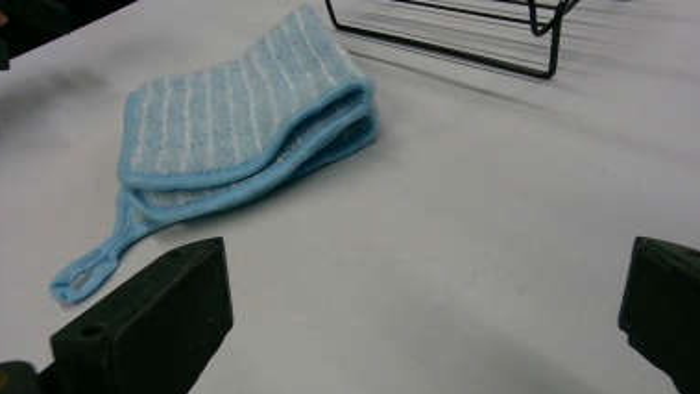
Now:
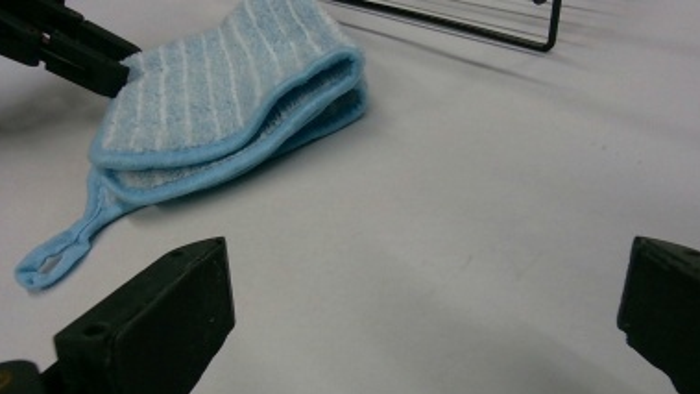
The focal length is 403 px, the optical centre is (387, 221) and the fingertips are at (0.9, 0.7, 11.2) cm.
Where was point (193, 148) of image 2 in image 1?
[214, 171]
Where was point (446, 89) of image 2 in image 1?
[452, 115]
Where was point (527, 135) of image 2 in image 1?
[529, 159]
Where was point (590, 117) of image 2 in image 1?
[589, 141]
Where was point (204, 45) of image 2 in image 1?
[226, 75]
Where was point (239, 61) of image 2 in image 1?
[258, 90]
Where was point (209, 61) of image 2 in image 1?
[231, 90]
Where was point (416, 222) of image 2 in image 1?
[424, 241]
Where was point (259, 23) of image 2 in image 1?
[278, 55]
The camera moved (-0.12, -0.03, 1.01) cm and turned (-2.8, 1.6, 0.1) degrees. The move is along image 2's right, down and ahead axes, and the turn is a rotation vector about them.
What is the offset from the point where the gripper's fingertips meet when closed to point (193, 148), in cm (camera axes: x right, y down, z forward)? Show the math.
In image 1: (214, 171)
Lens distortion: small
Without the rotation = (214, 171) rotated by (2.8, -1.6, -0.1) degrees = (199, 150)
Disparity in x = 199 - 193 = 6 px, too small to triangulate
Estimated depth ~ 19.1 cm
Right of the camera = (x - centre x) * depth / focal length = (193 - 387) * 19.1 / 403 = -9.2 cm
Down from the camera = (y - centre y) * depth / focal length = (148 - 221) * 19.1 / 403 = -3.5 cm
Offset = (right, down, depth) - fingertips = (-9.2, -3.5, 19.1) - (0.9, 0.7, 11.2) = (-10.1, -4.2, 7.9) cm
Between the fingers? no
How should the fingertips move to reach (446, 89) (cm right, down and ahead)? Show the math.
In image 1: (452, 115)
Lens distortion: small
Without the rotation = (452, 115) rotated by (2.8, -1.6, -0.1) degrees = (441, 94)
Disparity in x = 441 - 446 = -5 px, too small to triangulate
Estimated depth ~ 22.0 cm
Right of the camera = (x - centre x) * depth / focal length = (446 - 387) * 22.0 / 403 = 3.2 cm
Down from the camera = (y - centre y) * depth / focal length = (89 - 221) * 22.0 / 403 = -7.2 cm
Offset = (right, down, depth) - fingertips = (3.2, -7.2, 22.0) - (0.9, 0.7, 11.2) = (2.3, -7.9, 10.8) cm
Between the fingers? no
